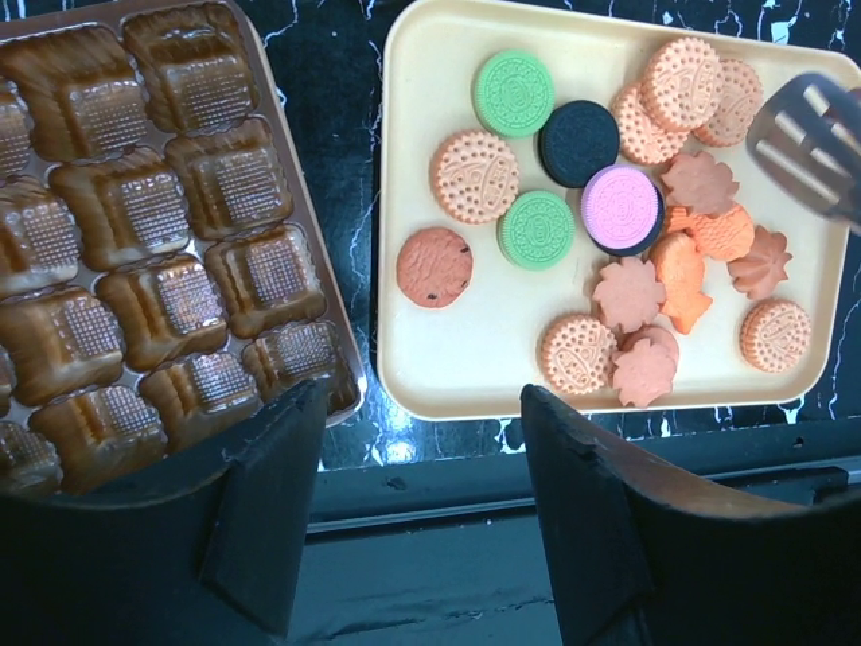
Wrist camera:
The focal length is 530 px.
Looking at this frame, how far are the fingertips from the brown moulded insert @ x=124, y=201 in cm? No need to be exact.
About 18 cm.
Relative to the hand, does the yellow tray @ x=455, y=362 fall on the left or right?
Right.
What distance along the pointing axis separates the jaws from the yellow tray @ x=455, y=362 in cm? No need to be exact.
About 10 cm.
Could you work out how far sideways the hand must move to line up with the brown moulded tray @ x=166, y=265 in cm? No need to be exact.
12 cm to the left.
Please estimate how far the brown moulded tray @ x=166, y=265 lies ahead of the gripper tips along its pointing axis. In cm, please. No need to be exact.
About 10 cm.
